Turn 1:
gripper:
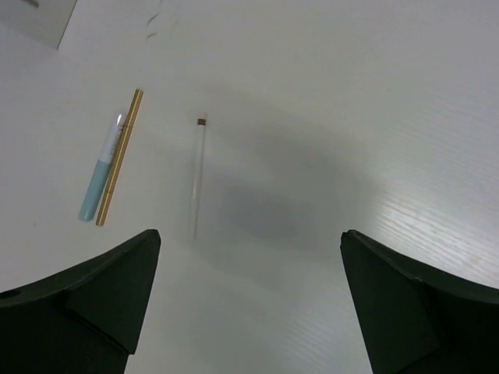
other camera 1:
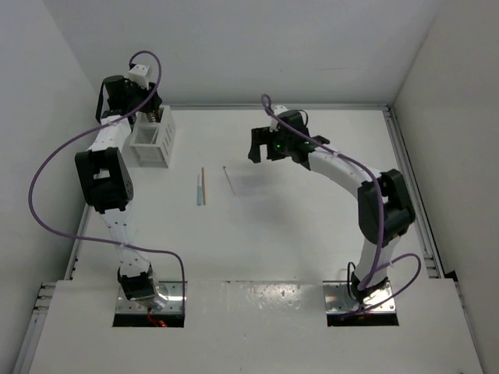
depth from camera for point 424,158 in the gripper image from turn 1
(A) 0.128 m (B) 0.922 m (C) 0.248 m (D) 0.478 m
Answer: C
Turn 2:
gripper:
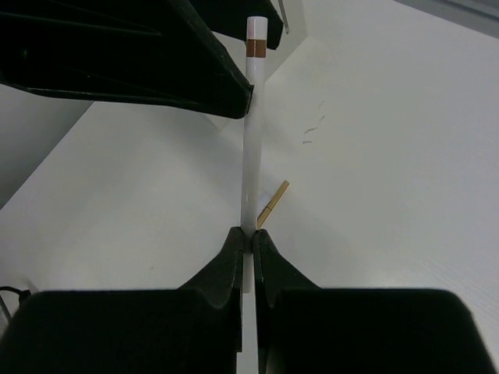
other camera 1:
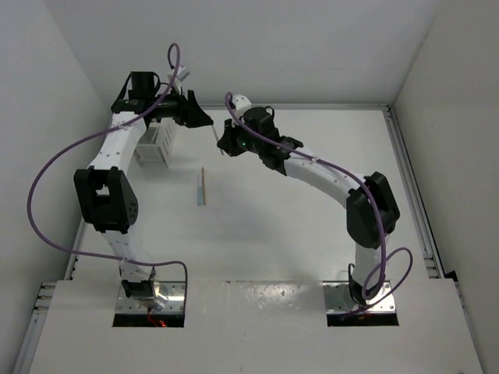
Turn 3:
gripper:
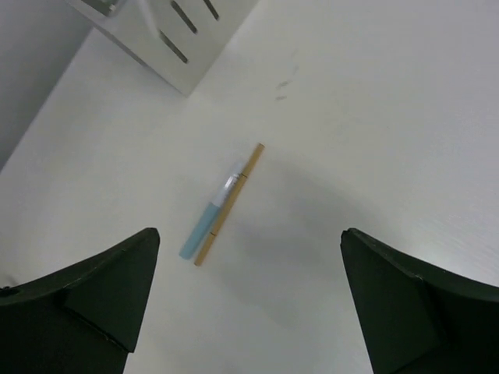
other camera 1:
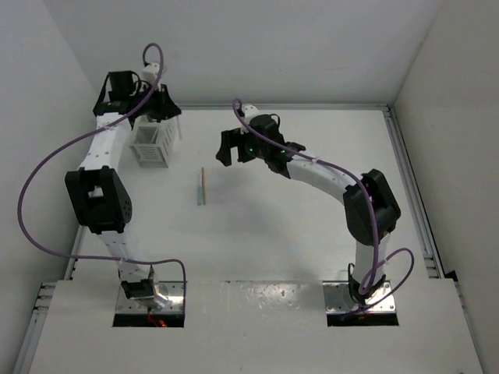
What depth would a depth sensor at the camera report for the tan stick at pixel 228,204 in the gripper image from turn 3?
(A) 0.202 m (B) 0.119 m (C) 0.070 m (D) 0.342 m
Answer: D
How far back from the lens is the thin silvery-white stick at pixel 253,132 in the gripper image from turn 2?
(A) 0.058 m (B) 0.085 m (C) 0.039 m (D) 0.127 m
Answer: D
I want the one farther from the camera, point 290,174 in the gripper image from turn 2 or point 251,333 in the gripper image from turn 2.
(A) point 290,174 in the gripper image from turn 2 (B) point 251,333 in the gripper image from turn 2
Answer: A
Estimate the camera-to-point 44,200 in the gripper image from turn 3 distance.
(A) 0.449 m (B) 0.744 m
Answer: A
